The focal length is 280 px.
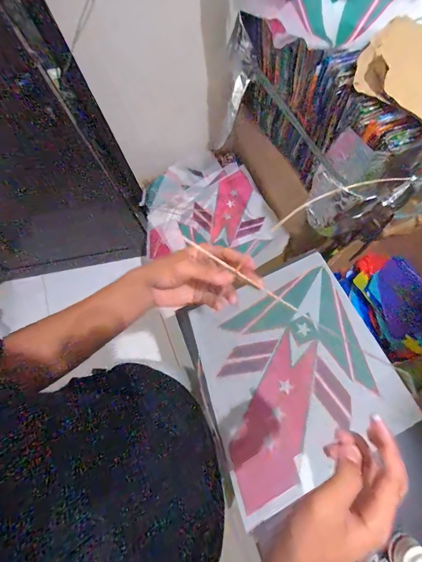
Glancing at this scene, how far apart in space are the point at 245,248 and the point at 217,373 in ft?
1.678

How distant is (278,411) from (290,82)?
2.599ft

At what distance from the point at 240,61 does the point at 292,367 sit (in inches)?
35.22

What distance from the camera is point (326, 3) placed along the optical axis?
19.17 inches

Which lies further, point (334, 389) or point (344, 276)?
point (344, 276)

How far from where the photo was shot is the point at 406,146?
0.466m

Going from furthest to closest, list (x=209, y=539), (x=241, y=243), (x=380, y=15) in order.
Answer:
1. (x=241, y=243)
2. (x=380, y=15)
3. (x=209, y=539)

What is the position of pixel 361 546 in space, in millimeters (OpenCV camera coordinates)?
(128, 216, 255)

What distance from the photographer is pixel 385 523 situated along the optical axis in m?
0.252

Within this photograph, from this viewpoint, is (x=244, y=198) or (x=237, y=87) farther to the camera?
(x=244, y=198)

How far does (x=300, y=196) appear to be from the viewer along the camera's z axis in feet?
3.233

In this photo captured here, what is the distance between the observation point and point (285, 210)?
3.356 feet

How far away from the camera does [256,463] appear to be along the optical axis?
59.5 centimetres

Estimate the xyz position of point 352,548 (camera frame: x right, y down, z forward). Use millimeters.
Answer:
(120, 217, 255)

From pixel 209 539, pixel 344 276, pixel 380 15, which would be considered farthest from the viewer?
pixel 344 276

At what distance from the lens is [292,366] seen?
25.38 inches

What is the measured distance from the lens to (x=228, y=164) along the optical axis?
1115 millimetres

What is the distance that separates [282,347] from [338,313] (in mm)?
164

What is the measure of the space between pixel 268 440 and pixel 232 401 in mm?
102

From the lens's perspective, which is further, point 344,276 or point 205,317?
point 344,276

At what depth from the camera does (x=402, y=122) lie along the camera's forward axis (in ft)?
1.484

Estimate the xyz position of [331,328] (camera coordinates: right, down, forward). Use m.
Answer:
(0.289, 0.107, 0.660)

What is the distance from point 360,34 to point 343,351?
2.227 ft
